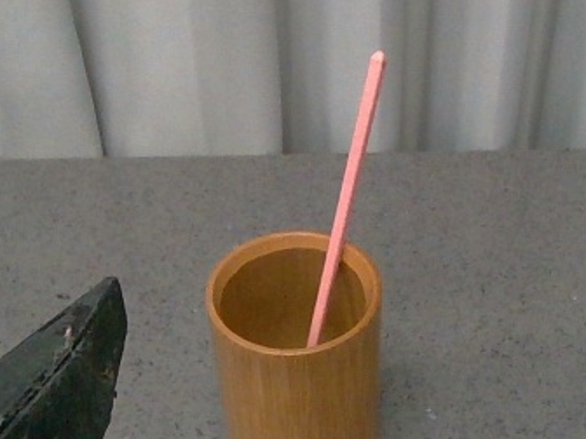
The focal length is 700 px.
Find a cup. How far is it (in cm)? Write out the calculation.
Location: (299, 403)
Edges: (218, 378), (377, 378)
Span in the image = 377 − 218 = 159 px
Physical span ≈ 7.2 cm
Depth = focal length × physical span / span in the image = 700 × 7.2 / 159 = 31.7 cm
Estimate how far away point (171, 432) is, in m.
0.40
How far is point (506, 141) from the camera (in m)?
0.68
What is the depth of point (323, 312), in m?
0.34
